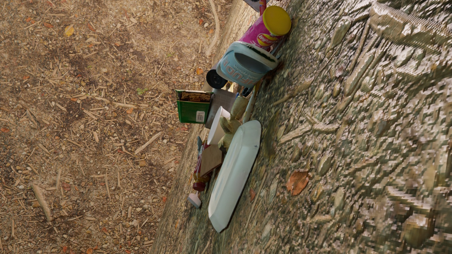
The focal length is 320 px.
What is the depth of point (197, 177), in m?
1.073
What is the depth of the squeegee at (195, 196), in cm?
119.0
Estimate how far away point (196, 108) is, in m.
0.984
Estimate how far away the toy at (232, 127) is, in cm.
83.5
